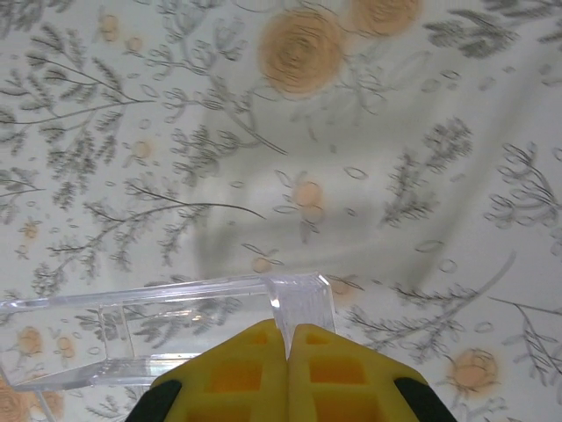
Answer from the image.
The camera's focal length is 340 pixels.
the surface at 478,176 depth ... 14.2 centimeters
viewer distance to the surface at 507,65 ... 13.5 centimeters
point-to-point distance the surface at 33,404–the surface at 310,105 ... 25.7 centimeters
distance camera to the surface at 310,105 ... 15.8 centimeters
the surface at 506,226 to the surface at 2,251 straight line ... 28.6 centimeters
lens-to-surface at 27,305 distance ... 21.0 centimeters
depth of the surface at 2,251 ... 21.9 centimeters
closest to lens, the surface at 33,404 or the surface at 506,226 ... the surface at 506,226
